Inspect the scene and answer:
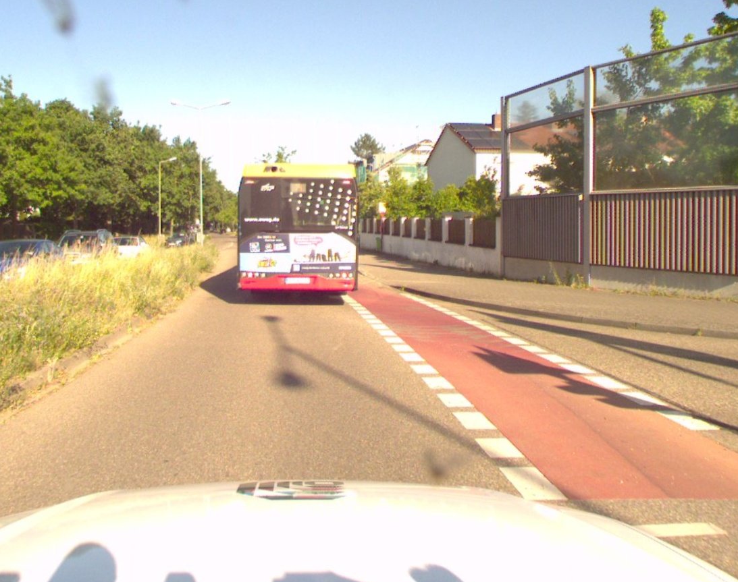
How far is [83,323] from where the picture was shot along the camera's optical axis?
7770 mm

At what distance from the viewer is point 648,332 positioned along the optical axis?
11475 millimetres

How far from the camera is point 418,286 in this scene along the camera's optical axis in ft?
61.0

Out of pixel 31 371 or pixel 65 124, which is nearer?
pixel 31 371

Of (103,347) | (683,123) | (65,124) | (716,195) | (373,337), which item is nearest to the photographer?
(103,347)

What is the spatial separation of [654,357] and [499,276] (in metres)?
12.2

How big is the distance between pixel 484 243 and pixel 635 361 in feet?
47.6

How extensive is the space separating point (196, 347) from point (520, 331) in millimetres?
5346

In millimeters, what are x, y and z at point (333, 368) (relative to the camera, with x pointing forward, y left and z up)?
(7737, 469, -878)

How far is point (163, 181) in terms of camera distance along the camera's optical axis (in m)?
66.7

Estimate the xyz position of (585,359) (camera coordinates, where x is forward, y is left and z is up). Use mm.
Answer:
(8752, -2627, -807)

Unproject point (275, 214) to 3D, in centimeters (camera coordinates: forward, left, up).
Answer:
(1316, 198, 156)

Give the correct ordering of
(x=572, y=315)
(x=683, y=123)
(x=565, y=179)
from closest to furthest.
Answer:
(x=572, y=315), (x=683, y=123), (x=565, y=179)

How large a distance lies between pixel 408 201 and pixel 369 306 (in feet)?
71.1

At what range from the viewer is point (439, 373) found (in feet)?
24.7

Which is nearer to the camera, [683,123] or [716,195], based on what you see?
[716,195]

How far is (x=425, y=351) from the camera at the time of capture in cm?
894

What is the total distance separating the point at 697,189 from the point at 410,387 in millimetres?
10564

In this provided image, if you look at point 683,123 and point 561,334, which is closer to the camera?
point 561,334

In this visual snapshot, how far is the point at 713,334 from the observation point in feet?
36.5

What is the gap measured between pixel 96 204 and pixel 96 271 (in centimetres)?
5294

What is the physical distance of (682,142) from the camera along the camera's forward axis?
15058mm

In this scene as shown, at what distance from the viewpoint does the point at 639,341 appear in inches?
408
